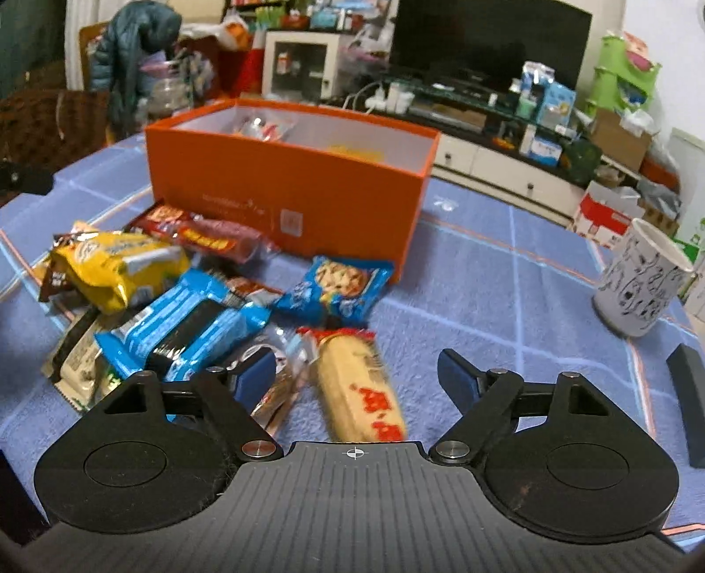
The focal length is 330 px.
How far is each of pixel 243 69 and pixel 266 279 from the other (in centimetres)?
183.8

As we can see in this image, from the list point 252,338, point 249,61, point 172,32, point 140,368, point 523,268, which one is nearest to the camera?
point 140,368

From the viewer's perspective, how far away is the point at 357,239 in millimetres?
265

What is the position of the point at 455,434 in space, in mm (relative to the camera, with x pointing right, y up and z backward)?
(20, -34, -62)

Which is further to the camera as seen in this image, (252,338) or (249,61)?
(249,61)

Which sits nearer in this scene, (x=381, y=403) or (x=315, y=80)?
(x=381, y=403)

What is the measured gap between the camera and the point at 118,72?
0.95 metres

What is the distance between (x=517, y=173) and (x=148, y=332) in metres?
1.50

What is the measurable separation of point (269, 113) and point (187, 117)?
0.370 feet

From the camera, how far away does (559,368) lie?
0.23 m

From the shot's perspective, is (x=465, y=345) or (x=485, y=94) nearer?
(x=465, y=345)

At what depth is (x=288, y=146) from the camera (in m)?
0.23

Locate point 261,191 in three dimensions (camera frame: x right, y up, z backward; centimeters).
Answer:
(-8.3, 7.2, -26.2)

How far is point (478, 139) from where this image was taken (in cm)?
132.3

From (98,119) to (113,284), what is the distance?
1273 millimetres

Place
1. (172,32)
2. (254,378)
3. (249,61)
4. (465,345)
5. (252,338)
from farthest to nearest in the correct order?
(249,61), (172,32), (465,345), (252,338), (254,378)

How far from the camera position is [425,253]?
334mm

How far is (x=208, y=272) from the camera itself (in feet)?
0.72

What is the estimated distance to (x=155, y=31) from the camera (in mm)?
957

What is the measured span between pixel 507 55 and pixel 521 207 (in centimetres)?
79.9

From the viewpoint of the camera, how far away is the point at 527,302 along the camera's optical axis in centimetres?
29.4

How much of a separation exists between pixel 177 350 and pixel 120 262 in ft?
0.23

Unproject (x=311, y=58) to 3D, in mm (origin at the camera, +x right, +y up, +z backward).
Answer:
(-270, 1208, -1522)
